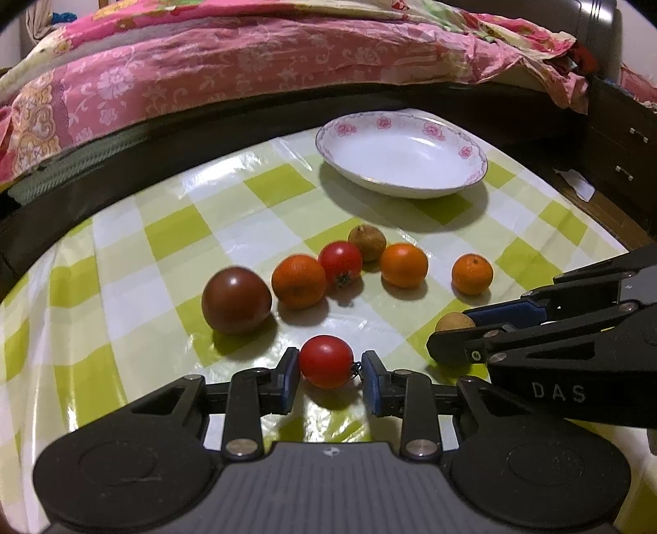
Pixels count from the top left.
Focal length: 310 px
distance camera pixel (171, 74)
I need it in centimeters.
23.7 cm
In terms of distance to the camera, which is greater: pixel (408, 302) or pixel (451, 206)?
pixel (451, 206)
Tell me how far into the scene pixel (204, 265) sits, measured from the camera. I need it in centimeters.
22.3 cm
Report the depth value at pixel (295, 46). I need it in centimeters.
28.9 cm
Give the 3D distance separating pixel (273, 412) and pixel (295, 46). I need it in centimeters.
38.6 cm
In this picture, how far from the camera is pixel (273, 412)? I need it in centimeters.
10.3 cm
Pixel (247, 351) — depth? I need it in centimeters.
17.8 cm
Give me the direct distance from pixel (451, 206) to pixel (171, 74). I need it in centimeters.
32.7 cm
